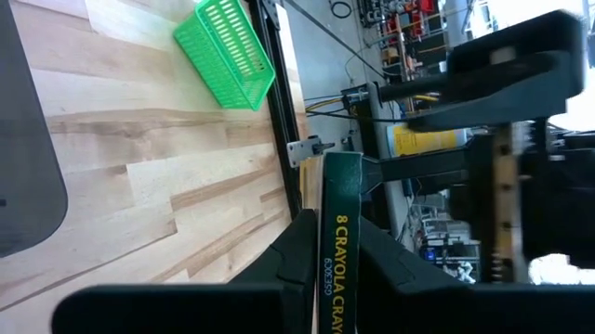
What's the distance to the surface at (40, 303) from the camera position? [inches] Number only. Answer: 8.9
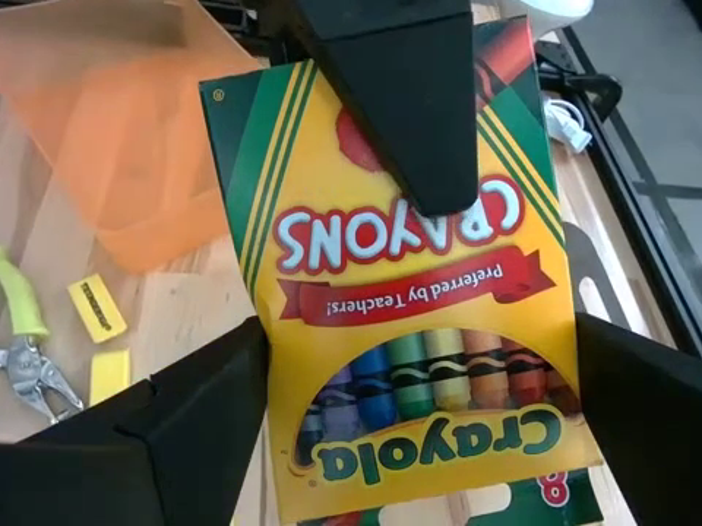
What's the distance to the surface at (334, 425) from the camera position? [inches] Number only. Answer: 3.8
